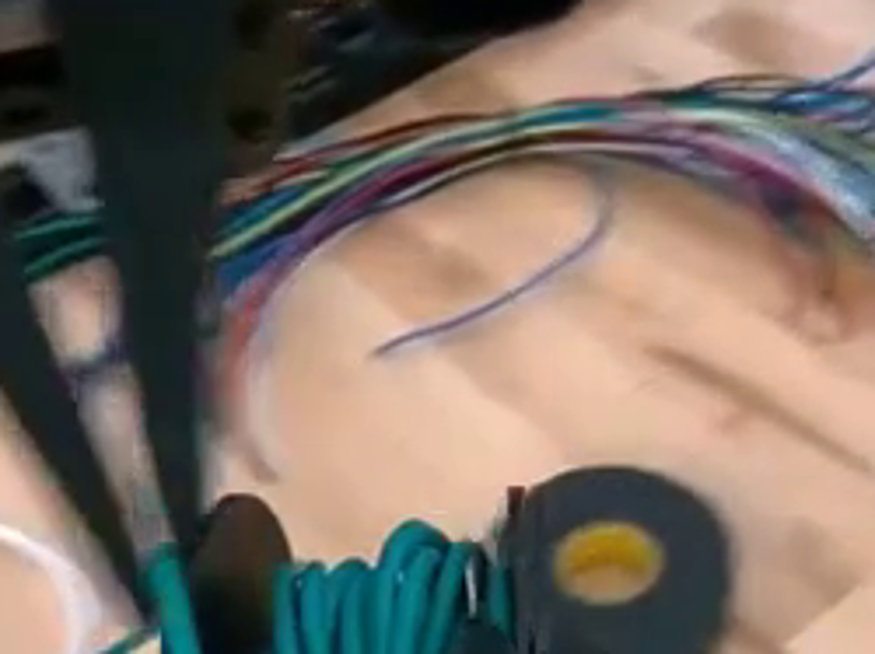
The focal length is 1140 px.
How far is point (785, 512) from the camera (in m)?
0.371
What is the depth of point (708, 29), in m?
0.562
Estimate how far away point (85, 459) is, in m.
0.132
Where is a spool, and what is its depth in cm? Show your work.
Position in the image: (617, 536)
Edges: (514, 512), (725, 614)
Apparent span = √((725 − 514)² + (614 − 512)²) = 234 px
Physical span ≈ 7.3 cm
Depth = focal length × physical span / apparent span = 1140 × 7.3 / 234 = 35.6 cm
